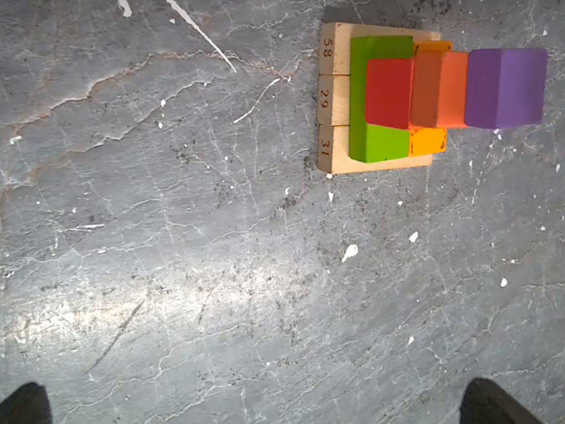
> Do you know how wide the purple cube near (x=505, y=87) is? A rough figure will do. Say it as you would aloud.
Three centimetres
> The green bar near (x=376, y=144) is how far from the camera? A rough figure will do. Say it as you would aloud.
Twenty-two centimetres
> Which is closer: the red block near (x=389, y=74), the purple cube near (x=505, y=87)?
The purple cube
